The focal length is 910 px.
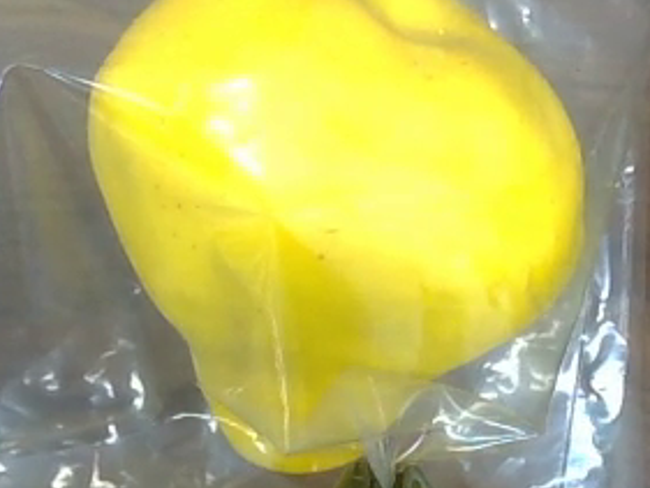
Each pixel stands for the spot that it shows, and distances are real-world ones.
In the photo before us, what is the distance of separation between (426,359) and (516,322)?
0.01 meters

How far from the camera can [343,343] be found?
0.461ft

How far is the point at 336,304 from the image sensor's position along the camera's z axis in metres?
0.14

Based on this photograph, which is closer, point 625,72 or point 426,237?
point 426,237

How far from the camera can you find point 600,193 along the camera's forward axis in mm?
186

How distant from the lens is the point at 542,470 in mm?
185

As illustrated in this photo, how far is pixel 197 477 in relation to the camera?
0.18m

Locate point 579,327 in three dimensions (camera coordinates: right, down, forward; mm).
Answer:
(53, 17, 184)

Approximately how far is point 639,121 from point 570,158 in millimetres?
55

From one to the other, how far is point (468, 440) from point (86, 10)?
0.11 metres

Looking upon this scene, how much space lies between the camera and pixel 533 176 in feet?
0.45

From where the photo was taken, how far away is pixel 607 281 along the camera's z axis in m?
0.19

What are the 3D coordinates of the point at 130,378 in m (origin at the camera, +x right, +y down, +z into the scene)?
(-0.038, 0.027, 0.180)

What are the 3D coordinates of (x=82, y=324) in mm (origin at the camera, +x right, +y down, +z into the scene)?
(-47, 16, 179)

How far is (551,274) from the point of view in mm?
142

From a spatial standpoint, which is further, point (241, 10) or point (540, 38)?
point (540, 38)

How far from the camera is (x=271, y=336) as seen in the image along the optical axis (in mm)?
141

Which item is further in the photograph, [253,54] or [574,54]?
[574,54]

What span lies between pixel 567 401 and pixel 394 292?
69mm

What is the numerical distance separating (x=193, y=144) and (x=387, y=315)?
37mm
